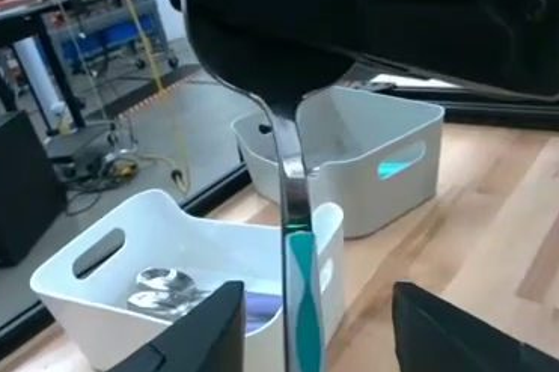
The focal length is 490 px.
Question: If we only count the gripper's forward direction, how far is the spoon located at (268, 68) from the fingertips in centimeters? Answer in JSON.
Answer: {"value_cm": 2.9}

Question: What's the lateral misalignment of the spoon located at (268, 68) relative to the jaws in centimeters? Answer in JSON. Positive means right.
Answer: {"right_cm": -1.2}

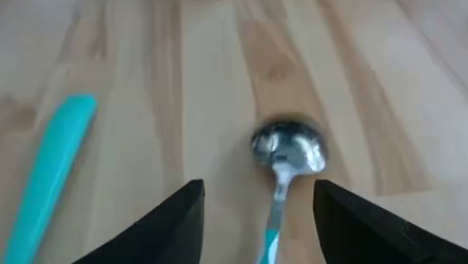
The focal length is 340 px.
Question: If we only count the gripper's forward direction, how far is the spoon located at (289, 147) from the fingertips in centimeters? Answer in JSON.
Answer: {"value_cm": 6.0}

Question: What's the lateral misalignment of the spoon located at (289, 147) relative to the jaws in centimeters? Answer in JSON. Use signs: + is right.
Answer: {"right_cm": 1.6}

